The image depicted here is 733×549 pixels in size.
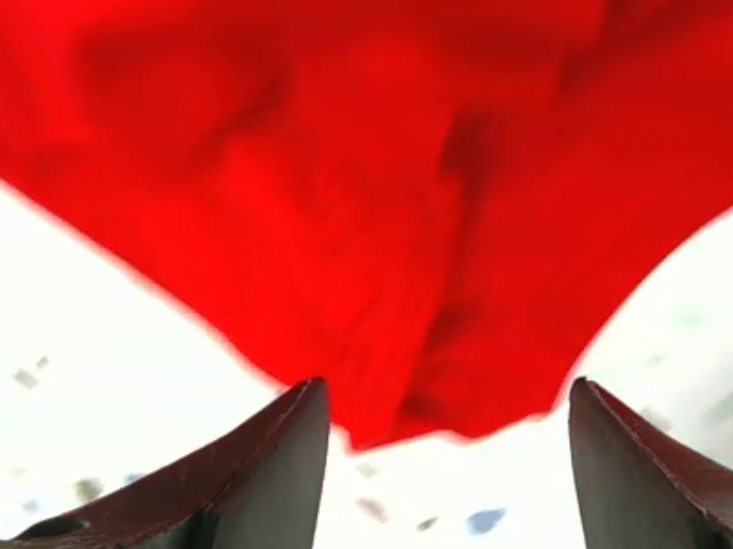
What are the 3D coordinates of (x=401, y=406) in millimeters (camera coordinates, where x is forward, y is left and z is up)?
(239, -12, -45)

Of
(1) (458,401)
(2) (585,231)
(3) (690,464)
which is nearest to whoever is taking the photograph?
(3) (690,464)

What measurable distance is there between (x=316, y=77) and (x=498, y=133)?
0.158ft

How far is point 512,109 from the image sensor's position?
7.12 inches

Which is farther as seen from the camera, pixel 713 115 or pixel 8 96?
pixel 8 96

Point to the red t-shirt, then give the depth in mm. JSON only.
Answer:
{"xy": [405, 136], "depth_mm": 187}

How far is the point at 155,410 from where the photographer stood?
10.72 inches

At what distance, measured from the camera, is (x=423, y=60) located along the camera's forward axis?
0.178m

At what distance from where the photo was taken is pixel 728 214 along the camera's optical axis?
0.634ft

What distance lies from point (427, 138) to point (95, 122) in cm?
9.0

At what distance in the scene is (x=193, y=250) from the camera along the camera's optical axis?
8.73 inches

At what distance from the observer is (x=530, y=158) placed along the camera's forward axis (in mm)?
188

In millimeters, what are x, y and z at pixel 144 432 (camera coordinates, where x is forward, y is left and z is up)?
(280, 84, -60)

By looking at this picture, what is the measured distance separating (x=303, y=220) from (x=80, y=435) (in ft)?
0.472

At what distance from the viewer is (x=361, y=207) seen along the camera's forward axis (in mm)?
200

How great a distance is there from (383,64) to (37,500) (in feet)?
0.801

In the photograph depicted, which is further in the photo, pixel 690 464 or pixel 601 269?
pixel 601 269

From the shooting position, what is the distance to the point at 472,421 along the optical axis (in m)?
0.244
